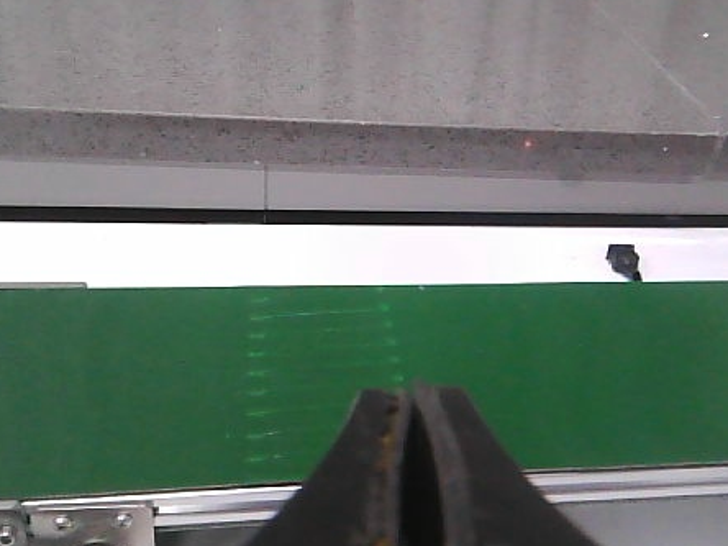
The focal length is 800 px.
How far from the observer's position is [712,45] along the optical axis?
832mm

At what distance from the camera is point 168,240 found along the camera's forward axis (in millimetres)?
643

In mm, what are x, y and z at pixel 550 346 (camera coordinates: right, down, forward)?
(106, 42, 454)

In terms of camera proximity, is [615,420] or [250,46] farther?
[250,46]

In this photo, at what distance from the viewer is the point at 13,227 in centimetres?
64.5

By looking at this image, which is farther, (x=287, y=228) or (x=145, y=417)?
(x=287, y=228)

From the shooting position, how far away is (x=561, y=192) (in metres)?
0.685

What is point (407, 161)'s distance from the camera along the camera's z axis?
644 millimetres

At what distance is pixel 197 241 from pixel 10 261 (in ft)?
0.434

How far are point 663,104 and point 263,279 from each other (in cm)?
37.8

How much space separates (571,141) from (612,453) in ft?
1.048

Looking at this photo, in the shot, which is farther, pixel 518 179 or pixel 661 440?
pixel 518 179

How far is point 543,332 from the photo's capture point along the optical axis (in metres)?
0.465

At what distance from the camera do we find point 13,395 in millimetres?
406

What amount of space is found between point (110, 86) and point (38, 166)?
8.3cm

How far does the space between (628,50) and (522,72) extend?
0.151 metres

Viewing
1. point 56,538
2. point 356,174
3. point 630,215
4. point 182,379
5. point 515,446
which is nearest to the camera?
point 56,538

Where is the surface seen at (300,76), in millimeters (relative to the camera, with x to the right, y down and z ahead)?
(-54, -168, 687)

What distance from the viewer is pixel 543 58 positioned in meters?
0.763

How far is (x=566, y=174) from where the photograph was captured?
0.664 metres

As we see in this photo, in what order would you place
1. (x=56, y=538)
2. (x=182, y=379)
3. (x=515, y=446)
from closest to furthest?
(x=56, y=538) < (x=515, y=446) < (x=182, y=379)

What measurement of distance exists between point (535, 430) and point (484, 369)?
0.158ft

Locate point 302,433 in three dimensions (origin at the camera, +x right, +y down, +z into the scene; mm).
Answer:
(-30, 78, 395)
